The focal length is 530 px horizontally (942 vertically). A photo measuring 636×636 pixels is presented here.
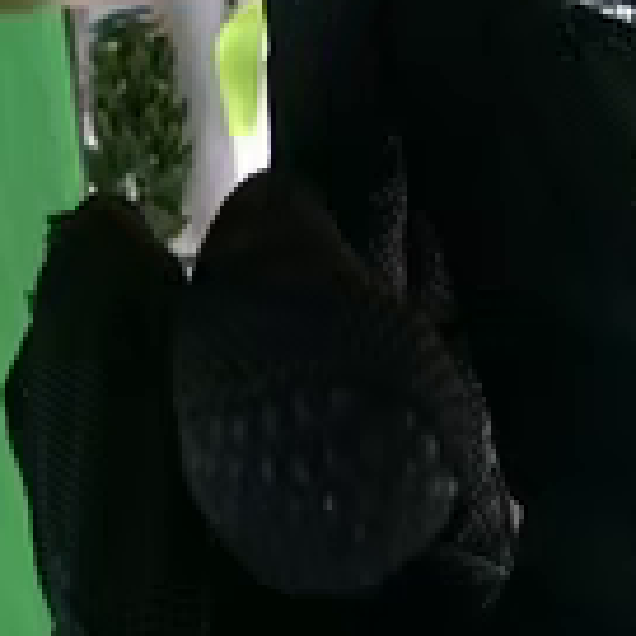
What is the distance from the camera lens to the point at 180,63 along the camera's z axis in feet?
9.814

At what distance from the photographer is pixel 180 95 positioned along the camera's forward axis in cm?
302.0

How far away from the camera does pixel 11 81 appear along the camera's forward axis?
45.15 inches

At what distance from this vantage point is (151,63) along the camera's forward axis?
114.42 inches

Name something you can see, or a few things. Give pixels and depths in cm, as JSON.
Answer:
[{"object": "leafy plant", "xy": [137, 114], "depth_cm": 284.4}]

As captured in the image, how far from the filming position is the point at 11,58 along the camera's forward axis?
1145 millimetres

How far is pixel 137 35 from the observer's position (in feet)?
9.338

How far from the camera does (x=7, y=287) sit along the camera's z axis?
1156mm
